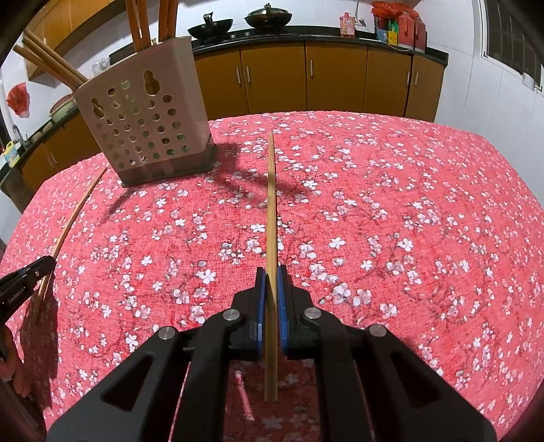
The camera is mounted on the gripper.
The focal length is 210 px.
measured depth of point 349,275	128 millimetres.
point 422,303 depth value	106 millimetres.
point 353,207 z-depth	166 millimetres.
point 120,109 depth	143 millimetres.
